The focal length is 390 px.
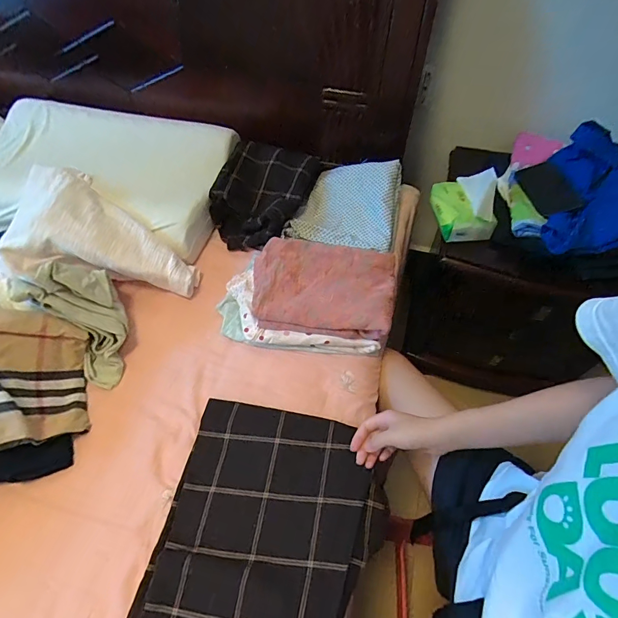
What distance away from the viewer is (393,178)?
83.9 centimetres

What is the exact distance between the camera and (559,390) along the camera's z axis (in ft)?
1.459

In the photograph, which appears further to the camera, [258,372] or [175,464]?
[258,372]

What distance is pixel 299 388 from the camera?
650 mm

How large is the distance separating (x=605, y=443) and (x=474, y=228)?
593 mm

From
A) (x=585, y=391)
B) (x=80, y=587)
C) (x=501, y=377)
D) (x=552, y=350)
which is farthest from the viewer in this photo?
(x=501, y=377)

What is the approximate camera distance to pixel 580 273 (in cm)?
77.2

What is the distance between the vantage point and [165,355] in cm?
70.9

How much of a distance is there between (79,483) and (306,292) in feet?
1.479

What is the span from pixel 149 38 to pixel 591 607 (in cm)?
114.4

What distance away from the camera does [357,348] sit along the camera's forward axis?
68.5 cm

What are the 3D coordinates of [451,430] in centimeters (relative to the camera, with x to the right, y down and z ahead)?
(17.7, 15.2, 48.7)

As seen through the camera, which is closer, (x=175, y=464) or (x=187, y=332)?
(x=175, y=464)

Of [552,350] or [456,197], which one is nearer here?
[456,197]

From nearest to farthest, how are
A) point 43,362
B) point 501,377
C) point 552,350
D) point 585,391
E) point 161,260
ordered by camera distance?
point 585,391
point 43,362
point 161,260
point 552,350
point 501,377

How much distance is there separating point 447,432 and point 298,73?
774mm

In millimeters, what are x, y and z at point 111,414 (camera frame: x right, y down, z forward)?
(-327, 174, 645)

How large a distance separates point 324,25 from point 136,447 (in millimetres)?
711

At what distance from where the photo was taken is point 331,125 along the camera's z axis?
0.999 metres

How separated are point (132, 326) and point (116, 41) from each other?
689 millimetres

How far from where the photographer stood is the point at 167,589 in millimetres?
499

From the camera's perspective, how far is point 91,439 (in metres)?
0.620

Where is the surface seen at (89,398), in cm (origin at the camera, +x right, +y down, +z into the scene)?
(-36.9, 15.1, 65.6)
